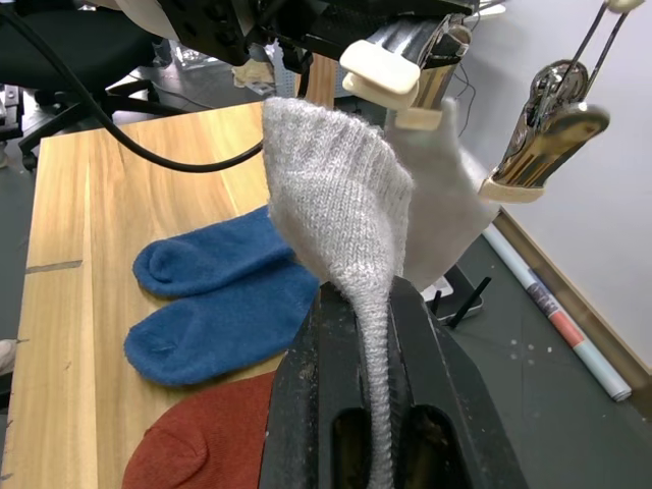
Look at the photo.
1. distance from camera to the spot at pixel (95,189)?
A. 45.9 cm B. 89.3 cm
A
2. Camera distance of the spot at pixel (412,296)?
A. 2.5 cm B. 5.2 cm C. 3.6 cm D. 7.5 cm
D
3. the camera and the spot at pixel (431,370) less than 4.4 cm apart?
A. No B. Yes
A
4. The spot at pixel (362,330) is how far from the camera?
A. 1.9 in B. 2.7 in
B
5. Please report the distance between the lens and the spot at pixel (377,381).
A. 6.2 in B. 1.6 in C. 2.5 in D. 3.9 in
C
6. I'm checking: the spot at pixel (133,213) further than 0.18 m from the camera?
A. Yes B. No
A
